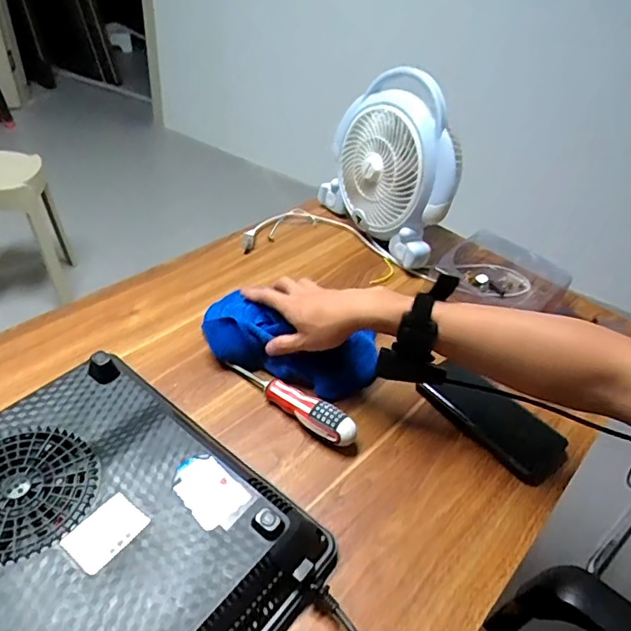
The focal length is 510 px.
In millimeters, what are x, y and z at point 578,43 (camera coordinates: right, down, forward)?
(237, -245, 463)

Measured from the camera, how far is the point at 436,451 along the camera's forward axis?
21.65 inches

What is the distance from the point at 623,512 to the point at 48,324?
125.6cm

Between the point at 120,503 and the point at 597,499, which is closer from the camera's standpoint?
the point at 120,503

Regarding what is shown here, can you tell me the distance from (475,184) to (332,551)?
2.244 feet

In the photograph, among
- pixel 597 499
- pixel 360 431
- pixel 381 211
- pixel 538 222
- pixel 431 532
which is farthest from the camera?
pixel 597 499

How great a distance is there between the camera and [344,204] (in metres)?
0.886

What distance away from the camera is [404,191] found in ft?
2.499

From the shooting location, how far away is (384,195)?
78.9 cm

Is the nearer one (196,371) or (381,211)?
(196,371)

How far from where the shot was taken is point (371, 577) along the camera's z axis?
44.8cm

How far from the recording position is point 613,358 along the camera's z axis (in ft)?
1.421

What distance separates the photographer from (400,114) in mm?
751

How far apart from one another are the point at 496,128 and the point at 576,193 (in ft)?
0.784

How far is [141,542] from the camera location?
0.402 metres

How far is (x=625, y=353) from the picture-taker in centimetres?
43.0

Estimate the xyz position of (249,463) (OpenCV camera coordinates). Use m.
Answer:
(-0.067, 0.149, 0.516)

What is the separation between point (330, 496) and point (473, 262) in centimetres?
48.7

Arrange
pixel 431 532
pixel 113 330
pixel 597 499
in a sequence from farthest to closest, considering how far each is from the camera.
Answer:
pixel 597 499, pixel 113 330, pixel 431 532

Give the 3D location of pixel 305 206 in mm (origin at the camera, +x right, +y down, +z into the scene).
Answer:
(-17, -197, 927)

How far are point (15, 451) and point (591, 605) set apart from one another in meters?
0.588

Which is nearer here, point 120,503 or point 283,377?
point 120,503

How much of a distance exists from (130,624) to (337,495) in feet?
0.701
